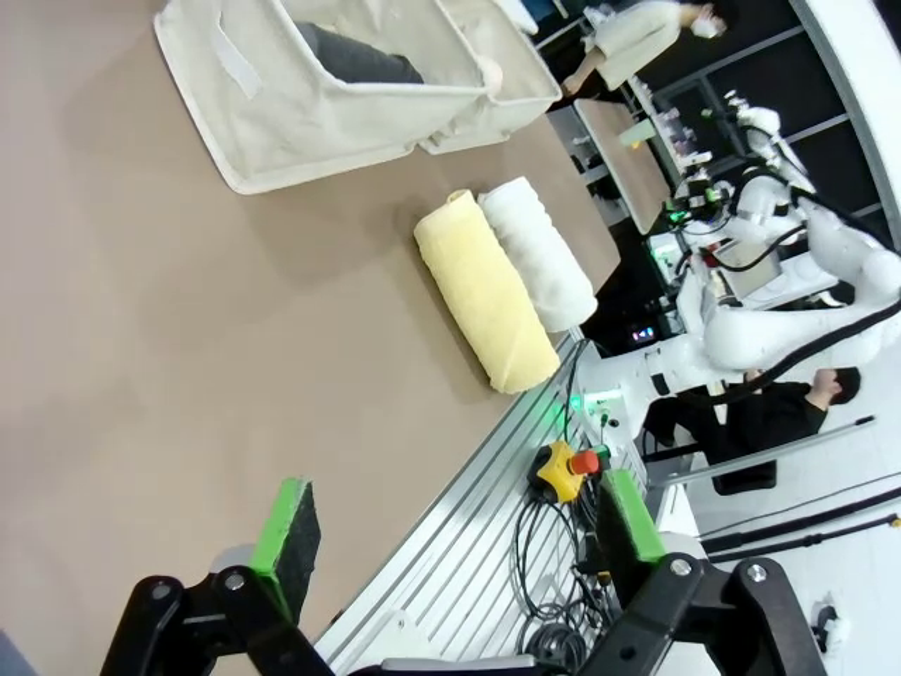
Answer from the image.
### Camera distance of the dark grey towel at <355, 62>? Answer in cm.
43.5 cm

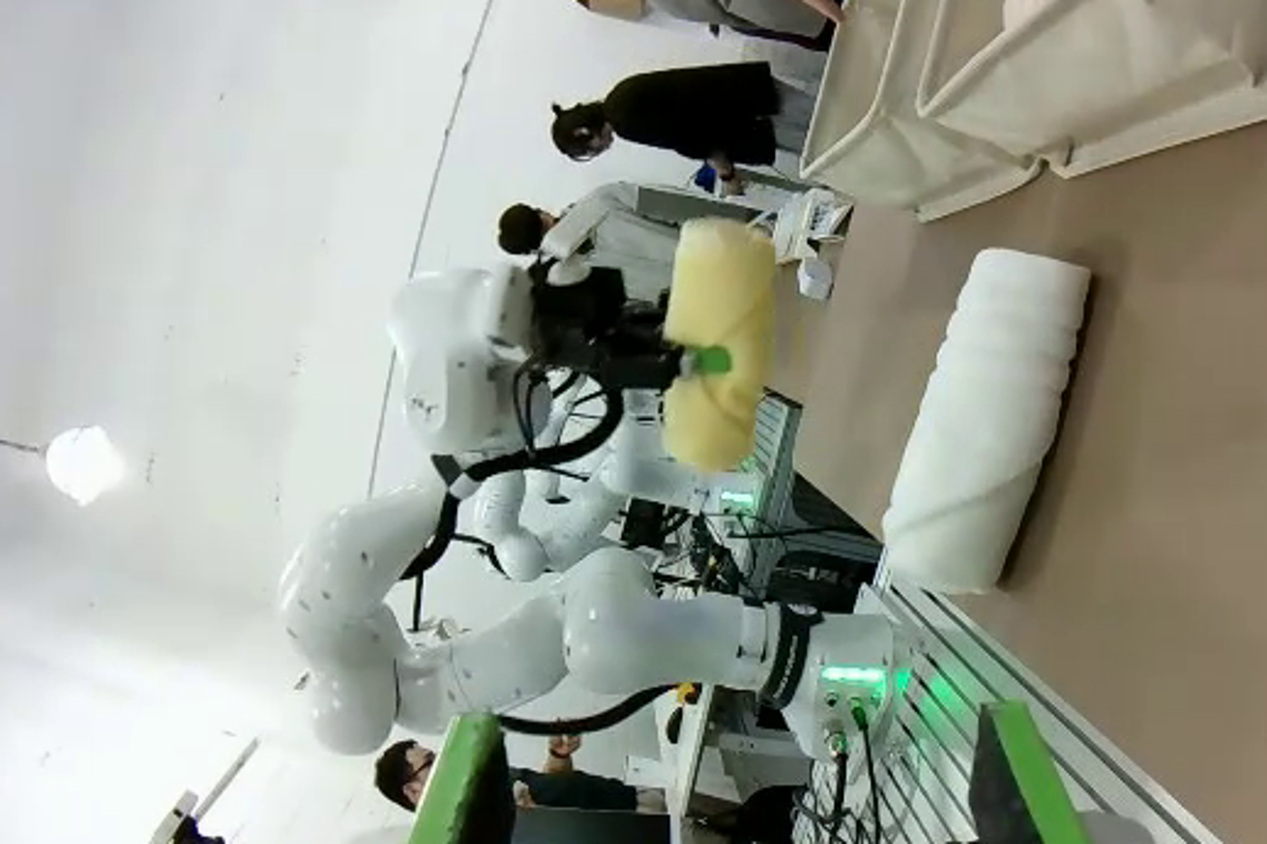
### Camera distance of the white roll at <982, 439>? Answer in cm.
51.0 cm

